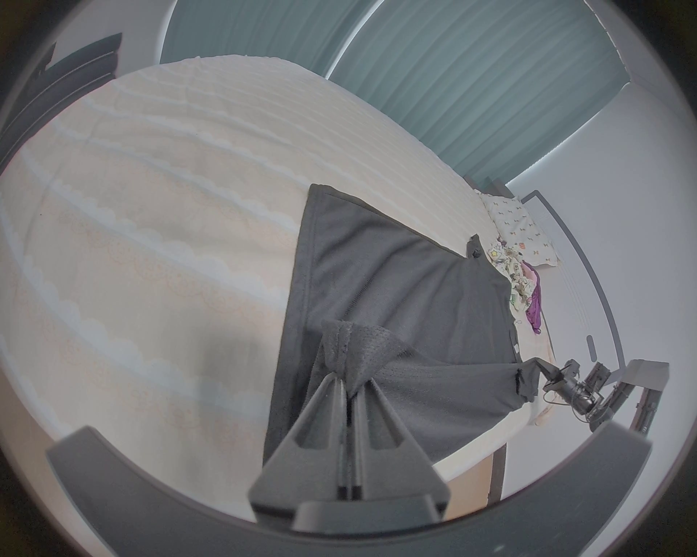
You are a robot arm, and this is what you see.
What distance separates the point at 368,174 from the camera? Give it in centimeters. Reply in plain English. It's roughly 31.5 cm from the lens.
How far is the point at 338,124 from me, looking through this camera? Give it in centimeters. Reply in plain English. The depth is 38.0 cm.
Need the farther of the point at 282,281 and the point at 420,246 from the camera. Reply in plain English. The point at 420,246 is the more distant one.
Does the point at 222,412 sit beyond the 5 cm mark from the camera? Yes.
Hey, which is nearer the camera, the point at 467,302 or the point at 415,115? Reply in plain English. It's the point at 467,302.
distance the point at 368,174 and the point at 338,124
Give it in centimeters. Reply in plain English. About 20.6 cm apart.
